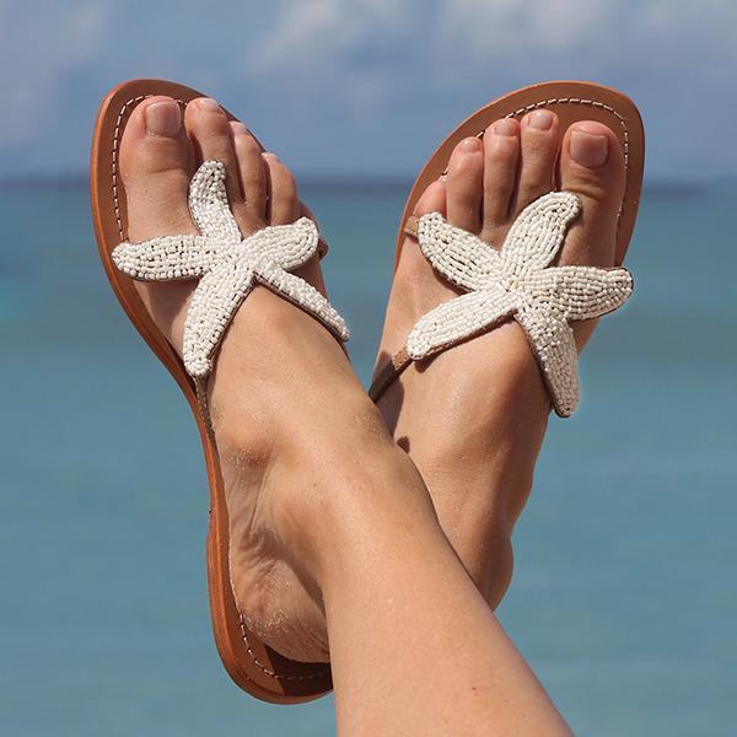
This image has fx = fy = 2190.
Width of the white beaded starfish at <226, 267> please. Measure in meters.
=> roughly 0.092 meters
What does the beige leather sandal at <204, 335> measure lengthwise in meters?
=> roughly 0.245 meters
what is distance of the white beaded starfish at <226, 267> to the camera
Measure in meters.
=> roughly 0.844 meters
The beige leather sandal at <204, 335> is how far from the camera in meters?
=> roughly 0.832 meters
